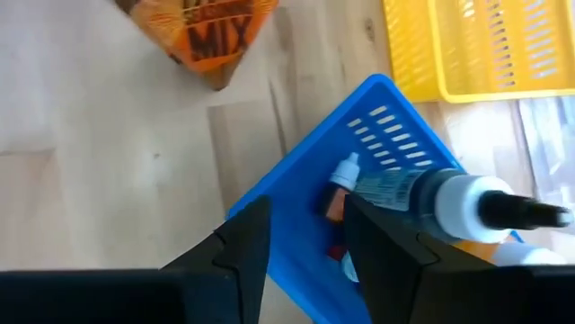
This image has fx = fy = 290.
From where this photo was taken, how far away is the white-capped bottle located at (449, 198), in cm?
12.0 centimeters
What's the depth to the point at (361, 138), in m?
0.199 meters
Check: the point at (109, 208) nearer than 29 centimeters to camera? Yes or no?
yes
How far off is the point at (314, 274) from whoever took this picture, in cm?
19.2 centimeters
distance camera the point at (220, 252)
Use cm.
6.5 centimeters
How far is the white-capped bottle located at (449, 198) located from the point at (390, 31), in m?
0.148 meters
